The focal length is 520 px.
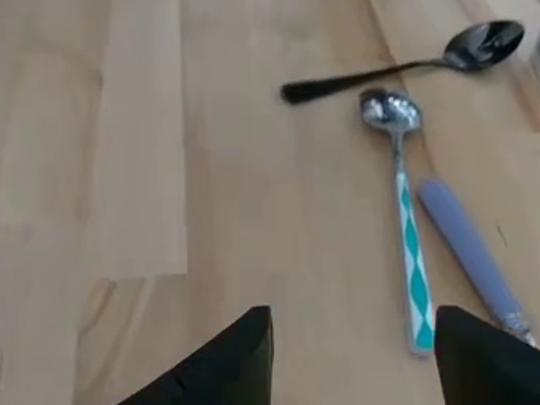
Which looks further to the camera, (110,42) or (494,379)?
(110,42)

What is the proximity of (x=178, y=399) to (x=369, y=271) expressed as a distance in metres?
0.191

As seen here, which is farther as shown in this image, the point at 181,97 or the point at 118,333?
the point at 181,97

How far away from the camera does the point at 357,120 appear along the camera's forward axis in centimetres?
31.1

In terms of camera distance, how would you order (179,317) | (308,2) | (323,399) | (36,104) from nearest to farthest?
1. (323,399)
2. (179,317)
3. (36,104)
4. (308,2)

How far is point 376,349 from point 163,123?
17.2 cm

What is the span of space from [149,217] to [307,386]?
0.113 meters

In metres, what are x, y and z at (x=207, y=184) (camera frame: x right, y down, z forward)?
(-0.032, -0.009, 0.277)

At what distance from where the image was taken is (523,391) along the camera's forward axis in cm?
6.8

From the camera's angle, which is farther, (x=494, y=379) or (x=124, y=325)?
(x=124, y=325)

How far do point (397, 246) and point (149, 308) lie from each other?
12.1cm

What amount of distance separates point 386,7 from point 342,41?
58mm

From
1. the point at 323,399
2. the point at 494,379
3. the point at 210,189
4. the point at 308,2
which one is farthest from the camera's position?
the point at 308,2

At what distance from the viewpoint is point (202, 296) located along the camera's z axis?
236 millimetres

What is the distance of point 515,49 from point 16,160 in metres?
0.312

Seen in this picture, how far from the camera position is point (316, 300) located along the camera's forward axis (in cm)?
23.5

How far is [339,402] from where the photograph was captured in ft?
0.678

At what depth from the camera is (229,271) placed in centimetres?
24.4

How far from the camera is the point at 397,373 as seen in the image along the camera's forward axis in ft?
0.704

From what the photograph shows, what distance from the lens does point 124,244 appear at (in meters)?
0.252

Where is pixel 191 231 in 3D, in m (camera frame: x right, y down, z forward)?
(-0.038, 0.015, 0.258)

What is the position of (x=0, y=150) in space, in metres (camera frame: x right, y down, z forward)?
(-0.140, -0.026, 0.287)

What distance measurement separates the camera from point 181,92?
1.050 feet
